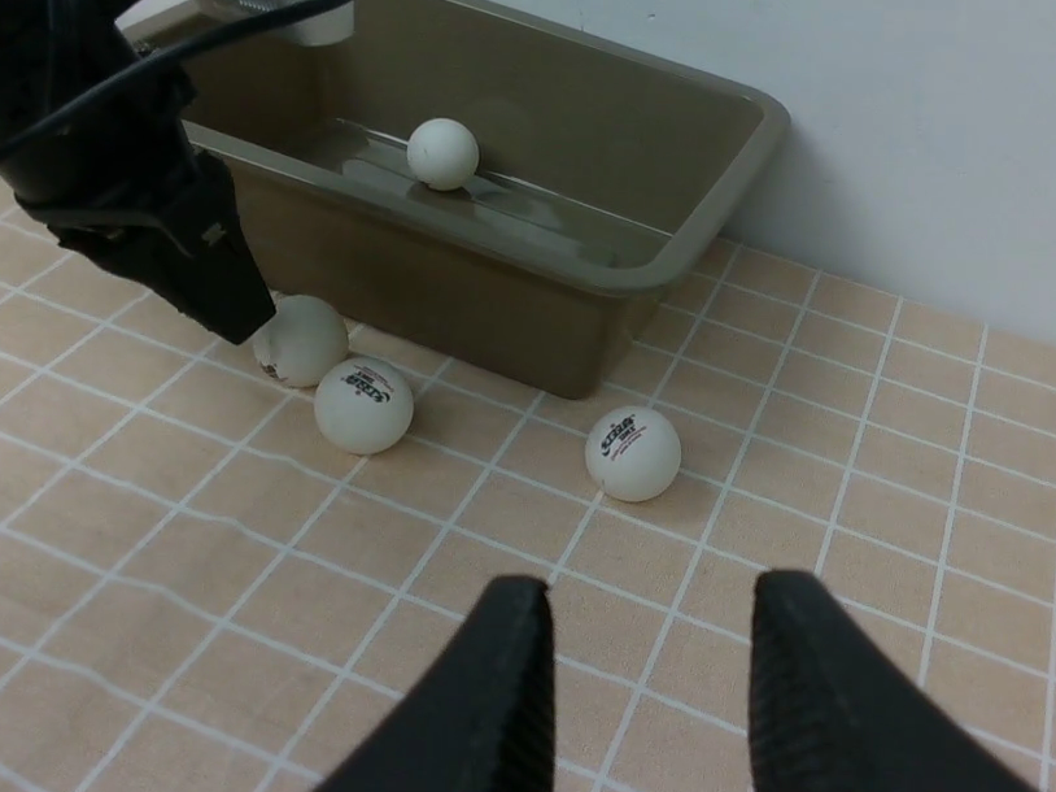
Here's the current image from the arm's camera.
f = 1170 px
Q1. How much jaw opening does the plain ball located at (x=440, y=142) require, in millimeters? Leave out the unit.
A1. 39

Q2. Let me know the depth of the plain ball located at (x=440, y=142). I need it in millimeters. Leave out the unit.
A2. 650

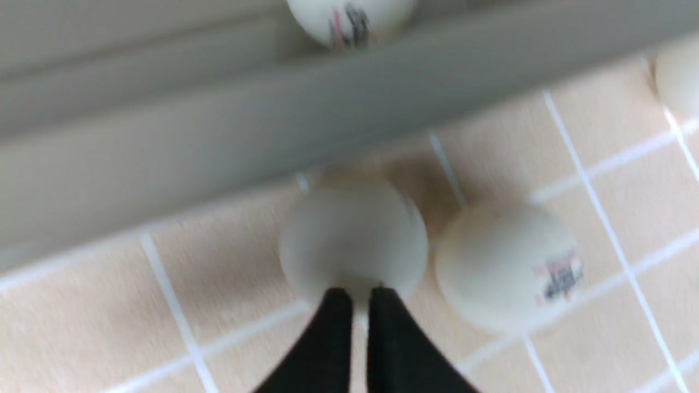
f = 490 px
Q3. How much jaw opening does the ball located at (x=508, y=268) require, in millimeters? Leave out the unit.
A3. 39

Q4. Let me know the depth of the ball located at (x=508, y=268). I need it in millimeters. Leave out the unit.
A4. 126

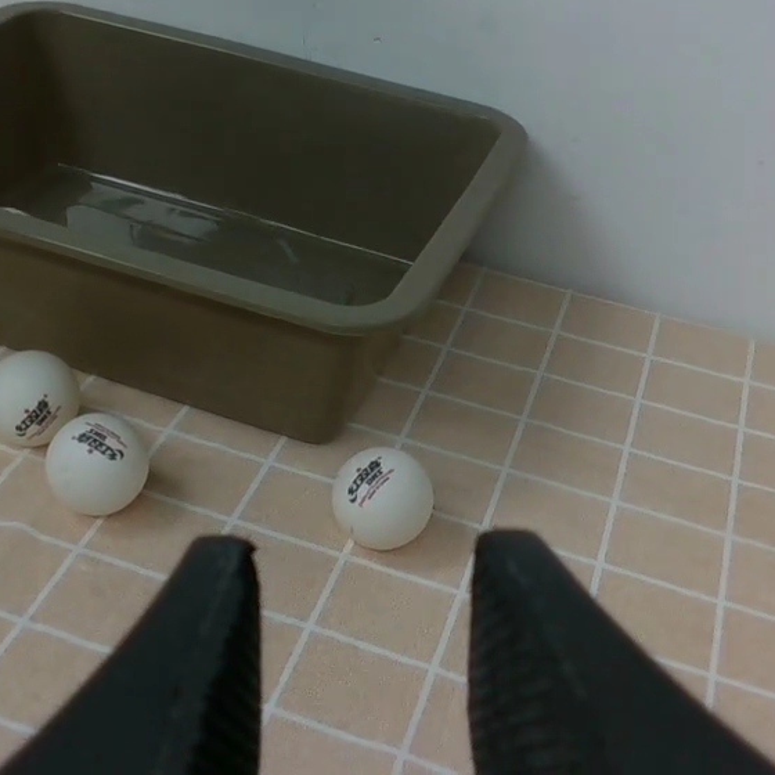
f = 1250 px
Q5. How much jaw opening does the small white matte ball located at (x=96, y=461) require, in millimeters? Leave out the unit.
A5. 39

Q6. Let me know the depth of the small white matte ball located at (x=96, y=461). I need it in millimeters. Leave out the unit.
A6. 480

